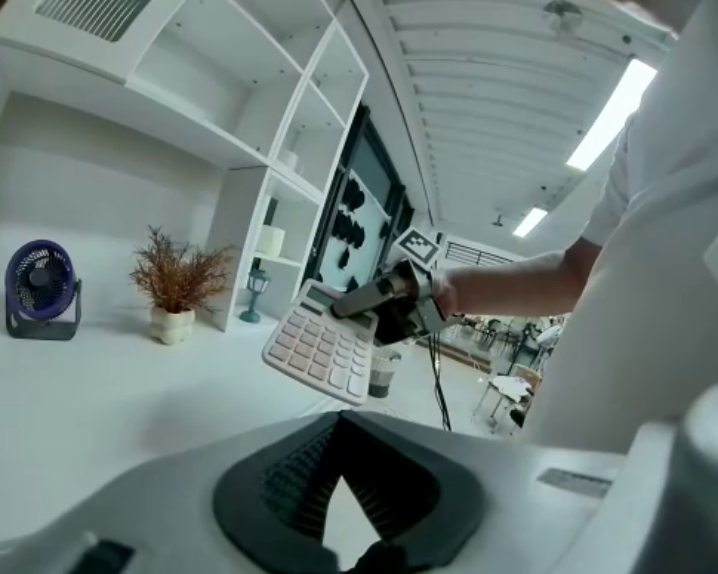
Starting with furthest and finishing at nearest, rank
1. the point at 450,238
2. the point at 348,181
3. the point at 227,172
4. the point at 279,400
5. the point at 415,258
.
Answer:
the point at 450,238
the point at 348,181
the point at 227,172
the point at 279,400
the point at 415,258

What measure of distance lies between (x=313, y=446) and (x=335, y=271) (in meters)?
2.428

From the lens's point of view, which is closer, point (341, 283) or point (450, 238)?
point (341, 283)

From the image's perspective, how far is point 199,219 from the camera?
0.690 meters

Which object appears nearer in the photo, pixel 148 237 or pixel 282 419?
pixel 282 419

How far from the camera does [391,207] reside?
349.4 centimetres

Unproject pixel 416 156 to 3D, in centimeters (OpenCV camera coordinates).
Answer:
(75.2, -165.7, 264.6)

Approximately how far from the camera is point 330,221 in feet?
6.358

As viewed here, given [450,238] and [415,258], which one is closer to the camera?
[415,258]

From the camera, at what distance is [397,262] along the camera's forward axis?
329mm

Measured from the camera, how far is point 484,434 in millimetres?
1808

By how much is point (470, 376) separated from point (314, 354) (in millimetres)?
4052

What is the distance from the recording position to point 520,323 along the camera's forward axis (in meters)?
4.319

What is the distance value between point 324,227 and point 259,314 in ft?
4.134

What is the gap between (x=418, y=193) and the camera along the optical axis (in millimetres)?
3691

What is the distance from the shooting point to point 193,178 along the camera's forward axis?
0.621 metres

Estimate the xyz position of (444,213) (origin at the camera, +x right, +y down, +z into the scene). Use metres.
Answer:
(1.859, -1.587, 4.686)

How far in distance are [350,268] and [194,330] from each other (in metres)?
2.328

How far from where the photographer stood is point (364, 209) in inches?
104.80

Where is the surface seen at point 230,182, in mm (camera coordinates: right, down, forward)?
(-415, -356, 637)

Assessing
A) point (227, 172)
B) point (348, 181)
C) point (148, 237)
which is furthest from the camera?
point (348, 181)

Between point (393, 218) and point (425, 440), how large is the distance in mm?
3646

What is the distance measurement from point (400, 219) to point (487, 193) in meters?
1.537
